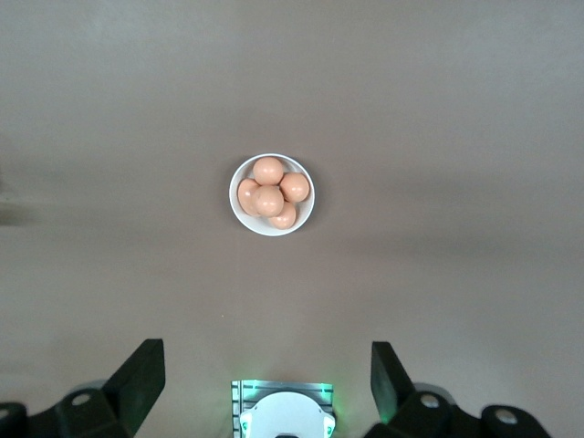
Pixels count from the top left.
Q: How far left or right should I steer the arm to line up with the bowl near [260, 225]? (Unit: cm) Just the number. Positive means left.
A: 3.6
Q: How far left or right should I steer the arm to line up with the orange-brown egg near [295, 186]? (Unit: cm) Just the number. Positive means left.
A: -1.5
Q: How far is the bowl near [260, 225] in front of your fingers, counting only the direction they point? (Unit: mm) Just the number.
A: 362
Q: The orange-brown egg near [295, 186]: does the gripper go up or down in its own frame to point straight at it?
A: up
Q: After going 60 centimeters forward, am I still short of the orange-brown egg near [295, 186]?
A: No.
